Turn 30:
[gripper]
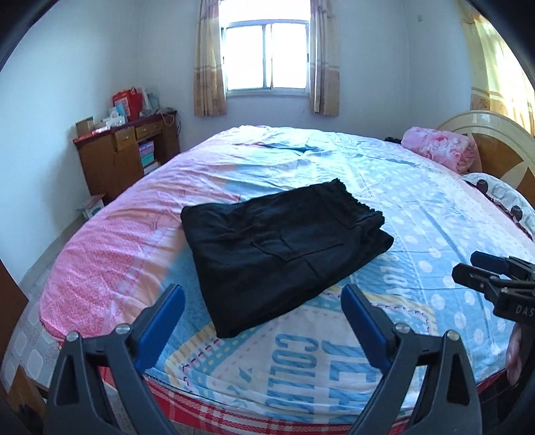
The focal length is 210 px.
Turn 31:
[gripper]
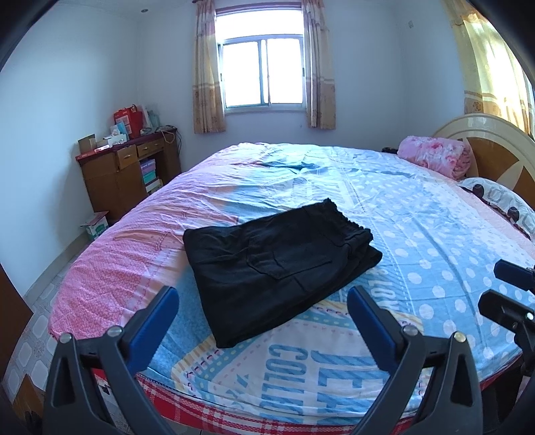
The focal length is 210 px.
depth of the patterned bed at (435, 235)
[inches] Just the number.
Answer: 14.6
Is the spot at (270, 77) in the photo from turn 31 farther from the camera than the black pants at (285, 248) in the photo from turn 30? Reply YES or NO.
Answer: YES
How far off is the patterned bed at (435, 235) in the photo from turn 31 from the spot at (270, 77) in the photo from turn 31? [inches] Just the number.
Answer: 91.6
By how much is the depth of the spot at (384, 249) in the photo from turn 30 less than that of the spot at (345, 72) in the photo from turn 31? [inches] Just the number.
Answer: 53.3
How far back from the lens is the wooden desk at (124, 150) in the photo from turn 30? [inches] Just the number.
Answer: 52.7
